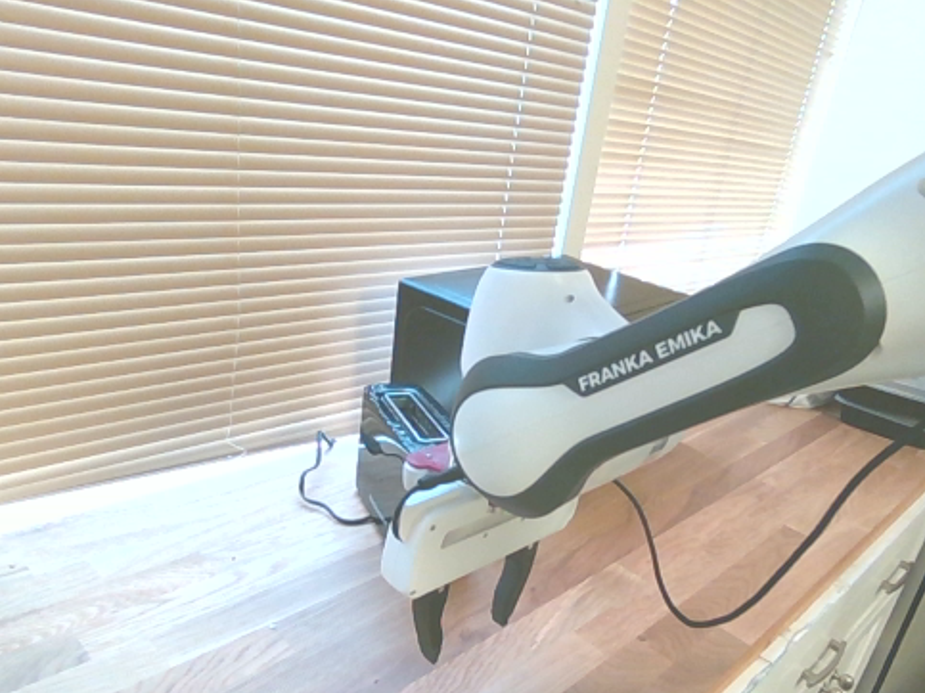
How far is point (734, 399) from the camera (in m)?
0.372
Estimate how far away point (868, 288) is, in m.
0.340
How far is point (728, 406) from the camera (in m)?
0.376
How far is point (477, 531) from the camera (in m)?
0.609
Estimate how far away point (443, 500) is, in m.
0.574
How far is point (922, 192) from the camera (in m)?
0.344
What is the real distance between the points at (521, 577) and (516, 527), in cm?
7.6
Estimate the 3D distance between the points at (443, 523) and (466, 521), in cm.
2.9
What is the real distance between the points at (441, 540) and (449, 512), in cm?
2.7
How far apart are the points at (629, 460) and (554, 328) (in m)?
0.111
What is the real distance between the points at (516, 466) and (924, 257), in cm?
22.7
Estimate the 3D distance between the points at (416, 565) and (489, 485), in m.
0.147
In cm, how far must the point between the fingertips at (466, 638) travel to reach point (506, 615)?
4.3
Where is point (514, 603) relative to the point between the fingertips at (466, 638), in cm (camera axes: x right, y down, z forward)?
4.4, -2.8, 1.3
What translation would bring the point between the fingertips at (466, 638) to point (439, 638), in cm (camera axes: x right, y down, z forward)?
-1.9, -1.4, -5.1
